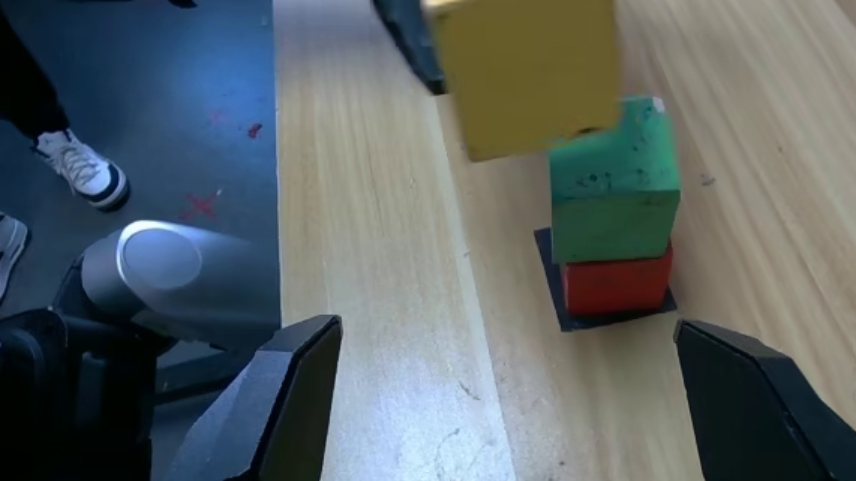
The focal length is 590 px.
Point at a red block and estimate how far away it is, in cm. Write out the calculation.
Position in the image: (618, 285)
Edge pixels: (564, 295), (669, 274)
Size in pixels = √((669 − 564)² + (295 − 274)²) = 107 px
True size ≈ 3.9 cm
Depth = focal length × true size / size in pixels = 590 × 3.9 / 107 = 21.5 cm
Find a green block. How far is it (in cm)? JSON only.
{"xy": [616, 192], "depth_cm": 17.8}
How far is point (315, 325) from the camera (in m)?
0.117
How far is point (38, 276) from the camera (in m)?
1.342
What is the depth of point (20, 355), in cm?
35.2
